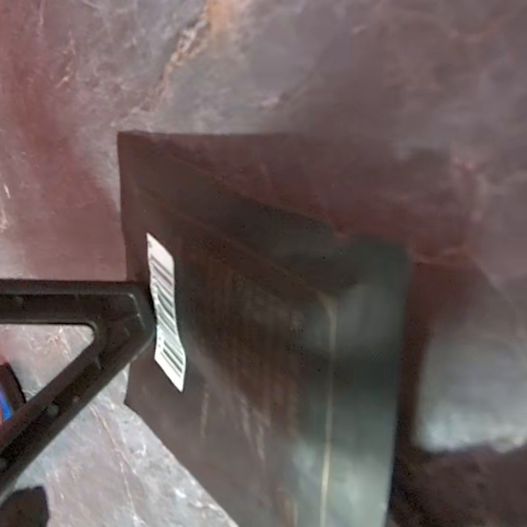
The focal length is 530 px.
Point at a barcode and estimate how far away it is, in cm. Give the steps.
Location: (170, 353)
Edges: (162, 245), (171, 381)
Apparent size = √((171 - 162)² + (381 - 245)²) = 136 px
Actual size ≈ 3.6 cm
Distance = focal length · actual size / apparent size = 530 · 3.6 / 136 = 14.0 cm
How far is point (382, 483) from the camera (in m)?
0.09
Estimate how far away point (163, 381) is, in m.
0.15
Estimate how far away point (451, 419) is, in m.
0.08
